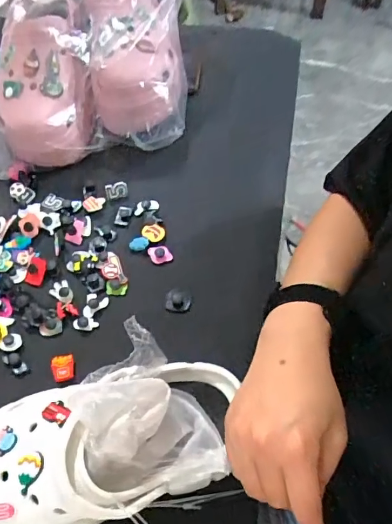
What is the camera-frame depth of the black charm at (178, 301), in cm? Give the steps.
Opposite edges: (165, 299), (192, 299)
True size parallel to the image plane ~ 2.8 cm
Apparent size = 192 - 165 = 27 px
Focal length ~ 430 px
Distance = focal length * true size / apparent size = 430 * 2.8 / 27 = 44.6 cm
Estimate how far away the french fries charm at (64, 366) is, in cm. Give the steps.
Opposite edges: (62, 354), (62, 383)
True size parallel to the image plane ~ 2.8 cm
Apparent size = 383 - 354 = 29 px
Distance = focal length * true size / apparent size = 430 * 2.8 / 29 = 41.5 cm
